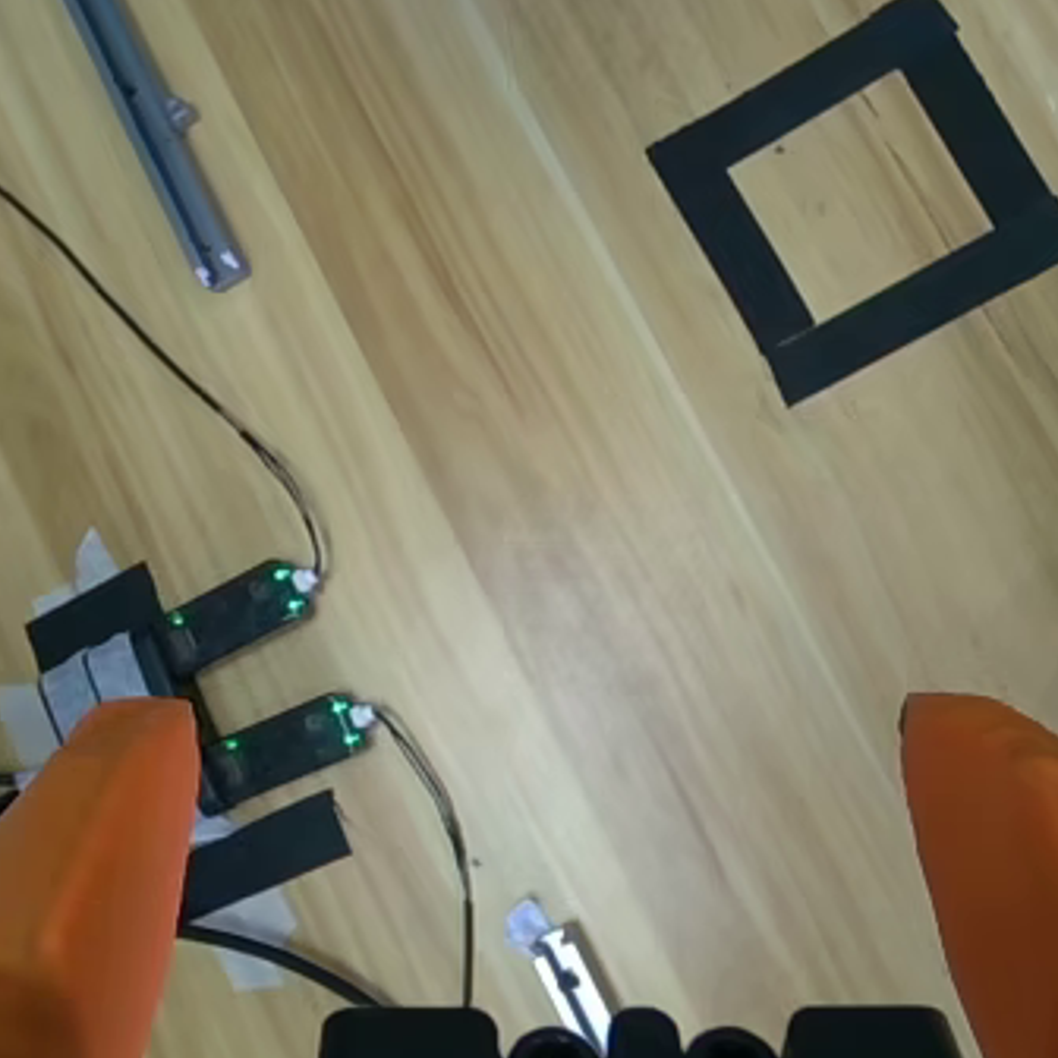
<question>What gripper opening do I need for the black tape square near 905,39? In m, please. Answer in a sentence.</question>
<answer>Side to side, the width of the black tape square near 905,39 is about 0.101m.</answer>
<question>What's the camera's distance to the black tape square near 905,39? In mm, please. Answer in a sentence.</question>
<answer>From the viewpoint of this photo, the black tape square near 905,39 is 398mm away.</answer>
